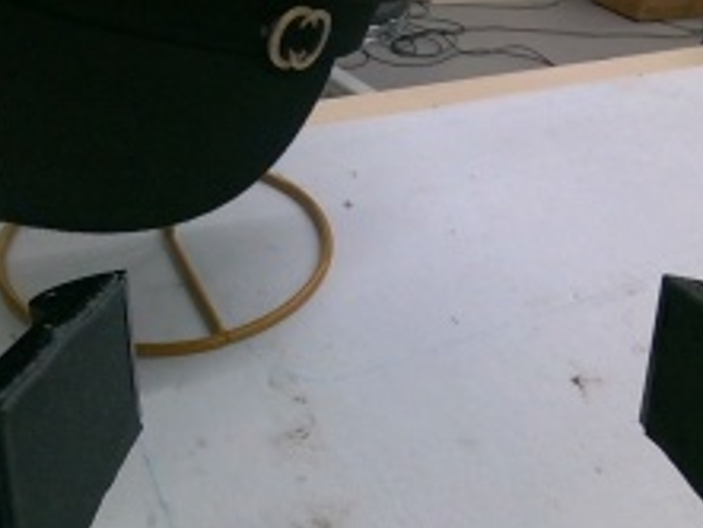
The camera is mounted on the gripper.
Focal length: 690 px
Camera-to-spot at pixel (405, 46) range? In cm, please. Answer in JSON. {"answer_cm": 249.5}
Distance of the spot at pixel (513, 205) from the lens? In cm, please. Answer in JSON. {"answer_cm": 39.7}
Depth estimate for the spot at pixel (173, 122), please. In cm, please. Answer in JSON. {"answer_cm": 19.7}
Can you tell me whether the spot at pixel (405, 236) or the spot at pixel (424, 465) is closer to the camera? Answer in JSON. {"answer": "spot at pixel (424, 465)"}
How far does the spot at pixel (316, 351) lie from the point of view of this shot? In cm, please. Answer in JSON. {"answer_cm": 28.8}
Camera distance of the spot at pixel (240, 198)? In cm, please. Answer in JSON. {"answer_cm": 37.7}
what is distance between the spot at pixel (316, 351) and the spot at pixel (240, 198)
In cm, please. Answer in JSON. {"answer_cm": 12.3}
